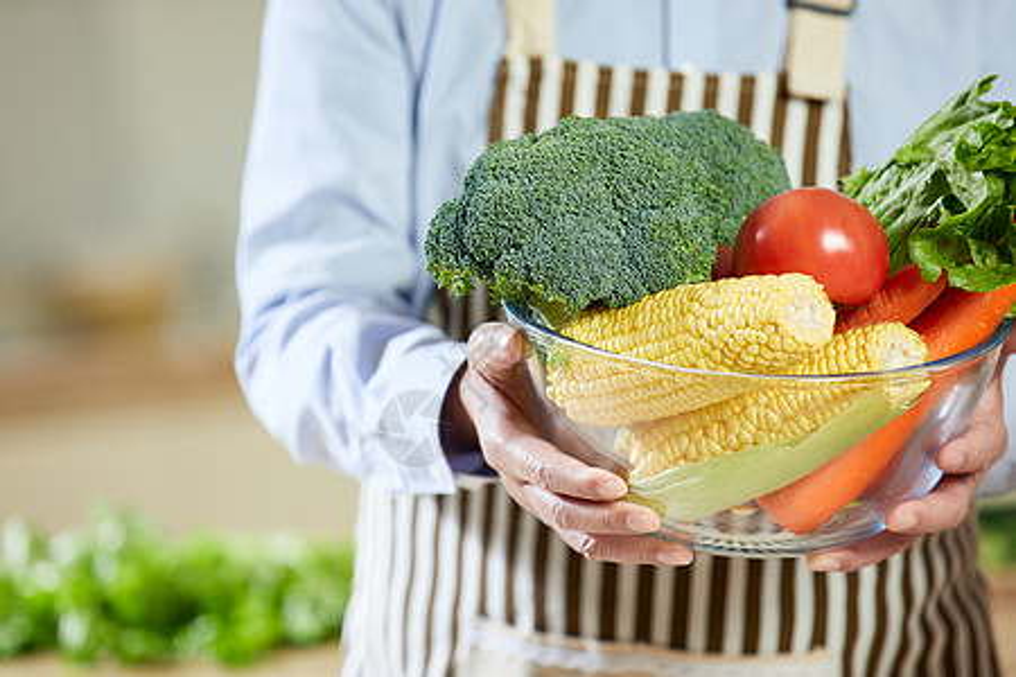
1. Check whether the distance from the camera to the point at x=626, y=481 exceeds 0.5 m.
yes
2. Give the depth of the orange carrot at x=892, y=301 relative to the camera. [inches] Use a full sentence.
From the lens, the orange carrot at x=892, y=301 is about 31.8 in away.
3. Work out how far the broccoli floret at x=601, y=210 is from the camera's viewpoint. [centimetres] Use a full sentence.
The distance between the lens and the broccoli floret at x=601, y=210 is 75.5 cm.
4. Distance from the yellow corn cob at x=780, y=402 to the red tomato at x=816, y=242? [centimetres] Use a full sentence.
The distance from the red tomato at x=816, y=242 to the yellow corn cob at x=780, y=402 is 8.2 cm.
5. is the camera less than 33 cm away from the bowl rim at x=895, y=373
no
